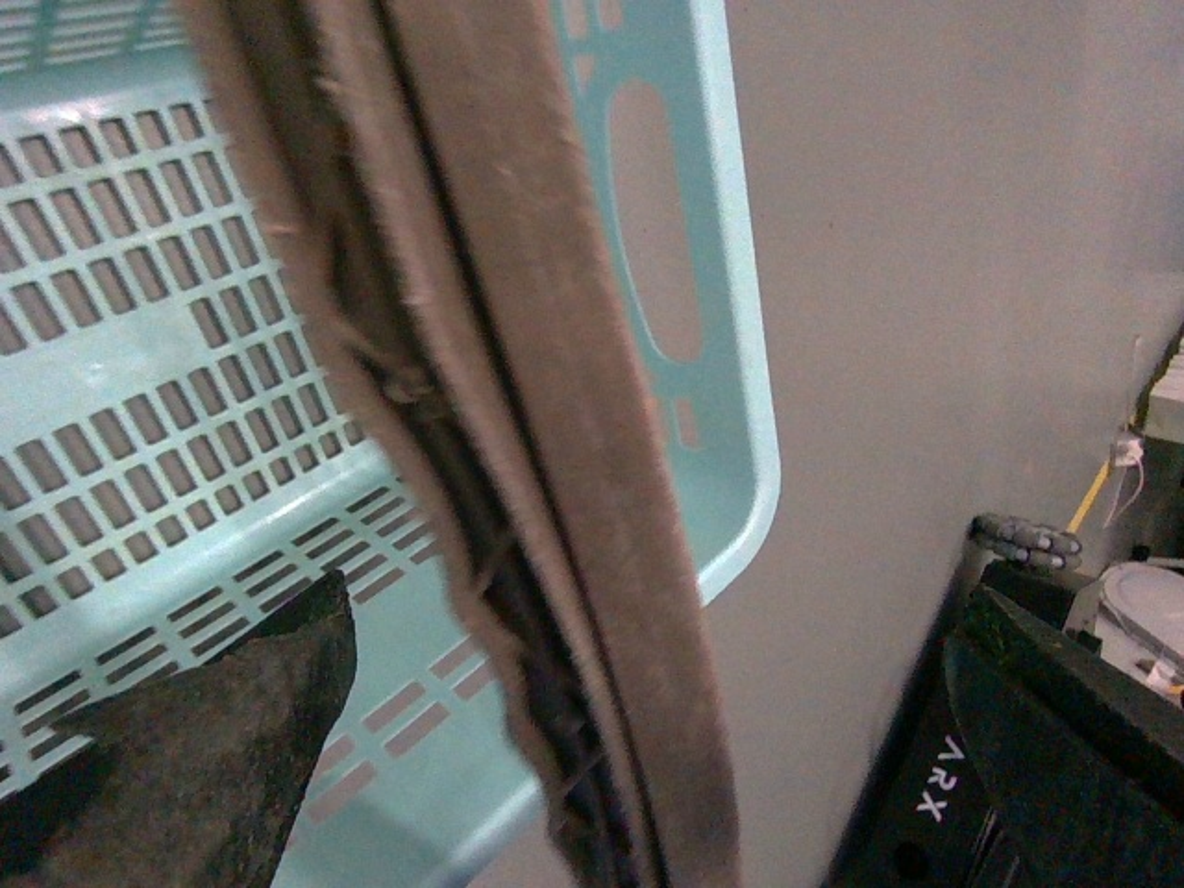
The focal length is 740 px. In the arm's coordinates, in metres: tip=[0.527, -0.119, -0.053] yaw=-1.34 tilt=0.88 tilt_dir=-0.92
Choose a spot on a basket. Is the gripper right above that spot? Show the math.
Basket: at (187, 476)
Spot straight below the gripper: (72, 401)
Gap right in the image ≈ 0.037 m
Gap up in the image ≈ -0.034 m
Image right, in the arm's axes = (cos(yaw), sin(yaw)) = (cos(-1.34), sin(-1.34)) = (0.229, -0.973)
Image up, in the arm's axes = (-sin(yaw), cos(yaw)) = (0.973, 0.229)
Move = gap right × image right + gap up × image up = 0.037 × (0.229, -0.973) + (-0.034) × (0.973, 0.229) = (-0.025, -0.044) m
Goal = tip + move = (0.527, -0.119) + (-0.025, -0.044) = (0.502, -0.163) m
Distance to move = √((-0.025)² + (-0.044)²) = 0.051 m
Lined up (within 0.02 m)? 0.051 ≥ 0.02, so no
